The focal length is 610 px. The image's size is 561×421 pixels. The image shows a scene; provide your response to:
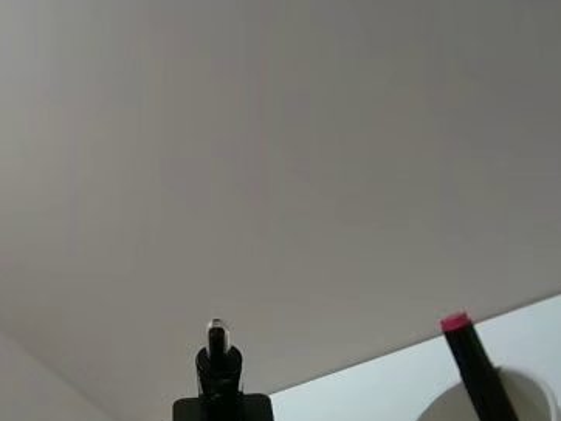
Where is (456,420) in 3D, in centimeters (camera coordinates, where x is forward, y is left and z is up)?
(32.0, -8.9, -10.8)

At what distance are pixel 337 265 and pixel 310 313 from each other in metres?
0.085

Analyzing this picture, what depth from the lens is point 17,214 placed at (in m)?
0.689

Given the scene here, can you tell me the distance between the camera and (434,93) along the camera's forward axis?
43.4 centimetres

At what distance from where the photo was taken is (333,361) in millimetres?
683

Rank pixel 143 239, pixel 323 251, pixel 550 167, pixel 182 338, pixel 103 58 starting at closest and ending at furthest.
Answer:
pixel 550 167 < pixel 103 58 < pixel 323 251 < pixel 143 239 < pixel 182 338

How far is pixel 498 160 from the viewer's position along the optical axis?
0.454 metres

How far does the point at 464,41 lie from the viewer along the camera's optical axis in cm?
40.3

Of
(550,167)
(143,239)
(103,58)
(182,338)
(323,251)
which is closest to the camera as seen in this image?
(550,167)

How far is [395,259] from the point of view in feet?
1.812

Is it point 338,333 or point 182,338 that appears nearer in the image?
point 338,333

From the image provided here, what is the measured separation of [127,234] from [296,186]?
219 millimetres

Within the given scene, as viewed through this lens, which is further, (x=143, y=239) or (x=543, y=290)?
(x=143, y=239)

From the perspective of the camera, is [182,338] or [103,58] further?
[182,338]

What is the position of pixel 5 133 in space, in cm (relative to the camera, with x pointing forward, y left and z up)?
(59.9, 28.1, 7.9)

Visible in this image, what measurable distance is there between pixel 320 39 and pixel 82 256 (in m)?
0.418

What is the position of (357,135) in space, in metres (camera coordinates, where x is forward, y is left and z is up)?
(0.476, -0.057, 0.057)

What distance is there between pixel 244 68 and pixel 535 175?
0.222m

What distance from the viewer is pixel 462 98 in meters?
0.430

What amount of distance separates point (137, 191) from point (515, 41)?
14.15 inches

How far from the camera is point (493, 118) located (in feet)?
1.421

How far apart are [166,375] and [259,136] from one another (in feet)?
1.561

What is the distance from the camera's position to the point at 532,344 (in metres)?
0.480
